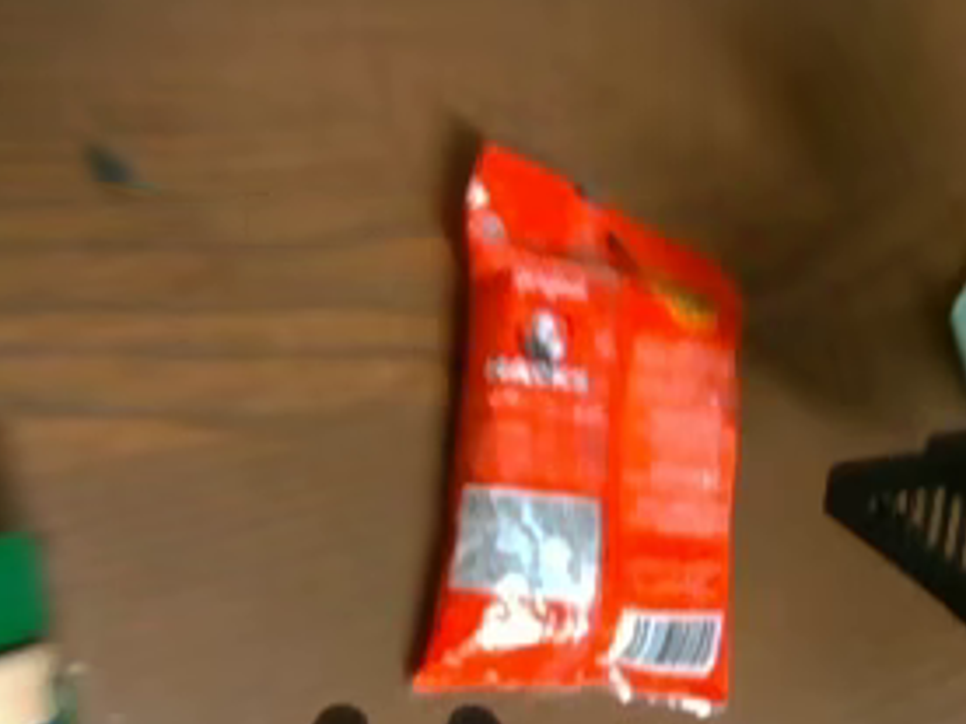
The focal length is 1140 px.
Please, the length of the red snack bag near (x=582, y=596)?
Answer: Approximately 6.2 inches.
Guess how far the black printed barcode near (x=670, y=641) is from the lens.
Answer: Approximately 14.0 inches.
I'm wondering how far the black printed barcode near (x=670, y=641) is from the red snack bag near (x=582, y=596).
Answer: Approximately 1.5 inches.
